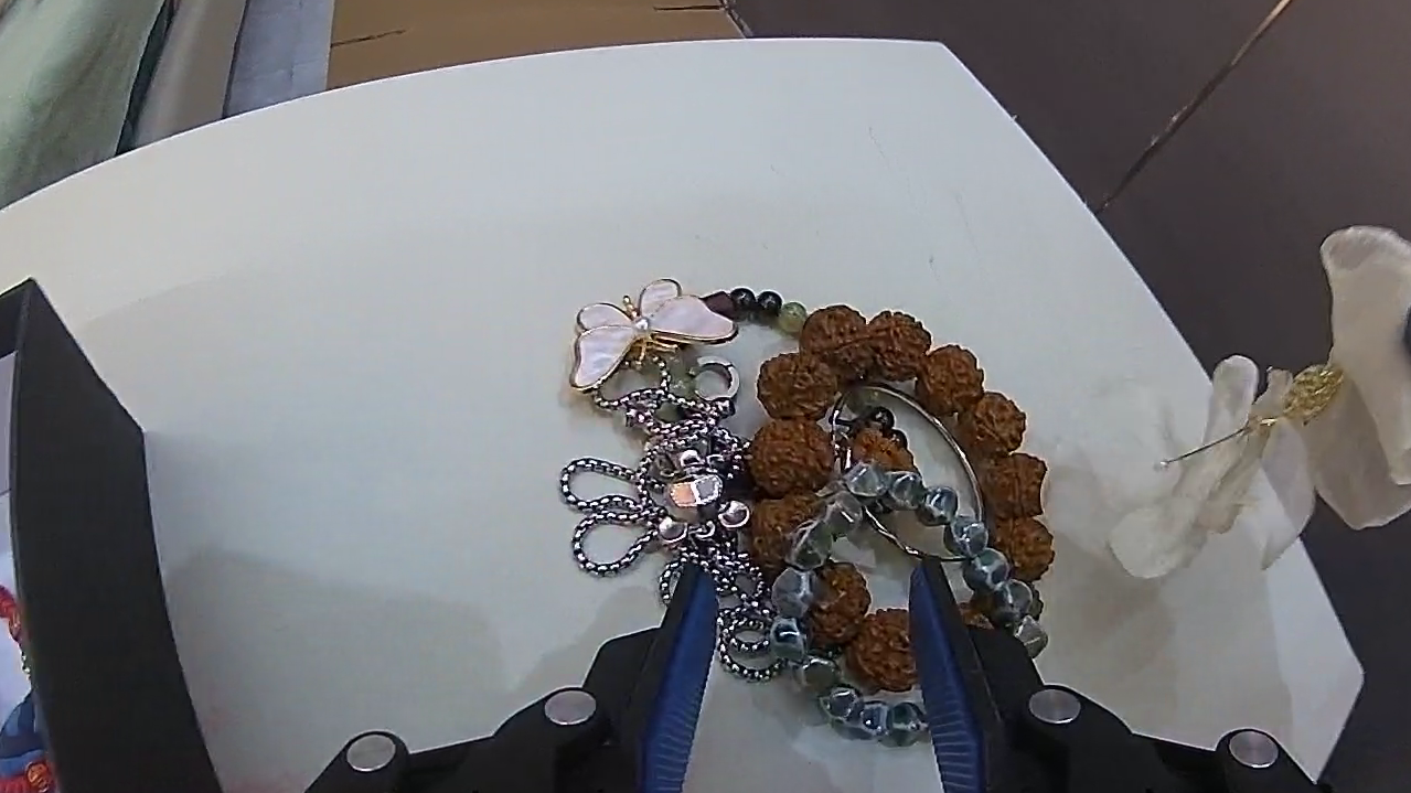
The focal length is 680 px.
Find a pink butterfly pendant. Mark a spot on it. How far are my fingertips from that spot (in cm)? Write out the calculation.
Where the fingertips would meet: at (807, 586), depth: about 13.1 cm
Pink butterfly pendant: at (663, 318), depth: about 16.1 cm
Ahead = object depth - fingertip depth = 16.1 - 13.1 = 3.0 cm
Right of the fingertips: about -3.5 cm
Down from the fingertips: about -5.7 cm
Distance = sqrt(ahead^2 + right^2 + down^2) = sqrt(3.0^2 + (-3.5)^2 + (-5.7)^2) = 7.3 cm
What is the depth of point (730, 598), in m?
0.143
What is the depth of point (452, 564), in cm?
12.5
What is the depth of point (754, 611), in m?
0.143
